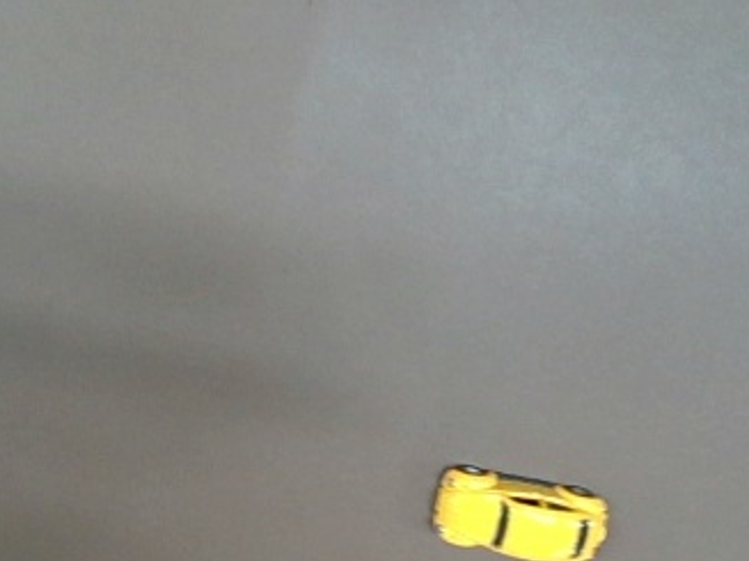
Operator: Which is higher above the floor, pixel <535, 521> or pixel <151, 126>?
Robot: pixel <535, 521>
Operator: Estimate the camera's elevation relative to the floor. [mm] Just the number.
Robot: 535
